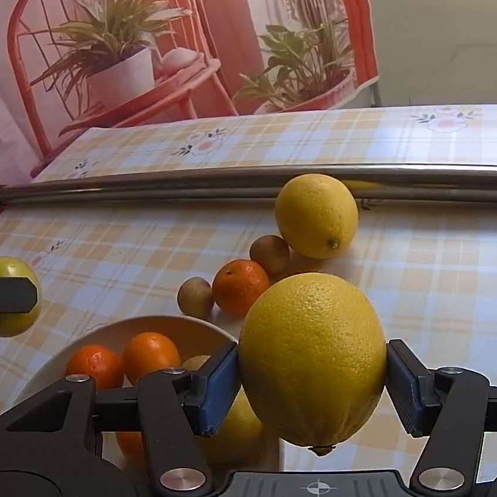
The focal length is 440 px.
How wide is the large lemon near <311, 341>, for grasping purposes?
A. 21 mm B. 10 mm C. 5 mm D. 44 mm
D
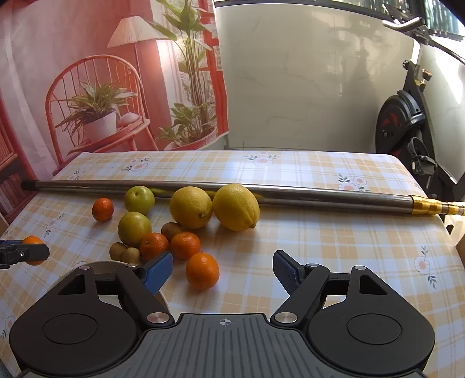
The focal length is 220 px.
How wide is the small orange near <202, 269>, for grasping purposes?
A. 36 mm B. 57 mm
A
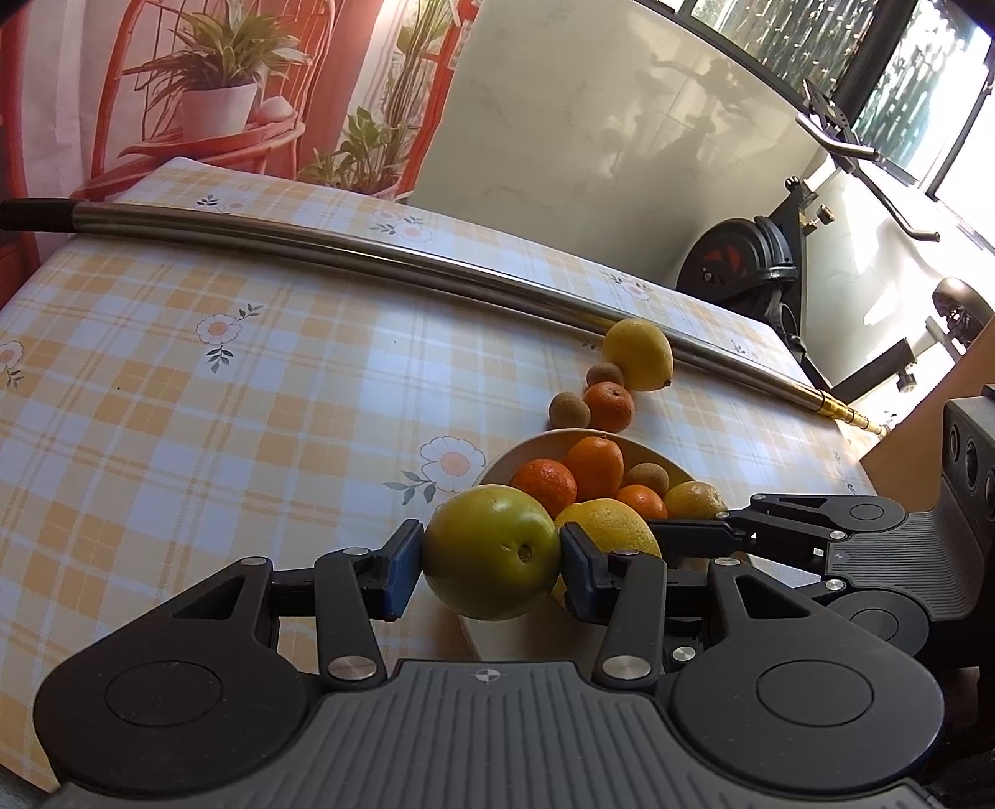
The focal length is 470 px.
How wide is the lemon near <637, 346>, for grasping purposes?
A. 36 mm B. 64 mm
B
